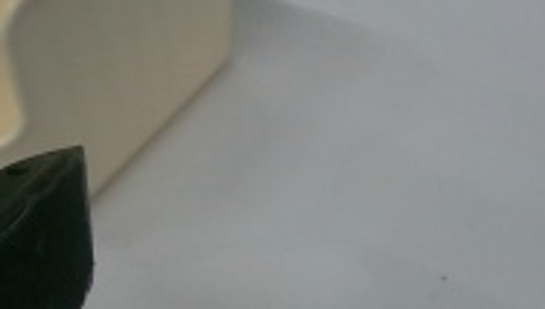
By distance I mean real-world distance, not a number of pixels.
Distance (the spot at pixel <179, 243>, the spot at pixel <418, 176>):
92 millimeters.
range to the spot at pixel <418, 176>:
238 millimeters.
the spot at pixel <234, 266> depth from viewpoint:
215 millimeters.
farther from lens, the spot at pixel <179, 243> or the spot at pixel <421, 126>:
The spot at pixel <421, 126>.
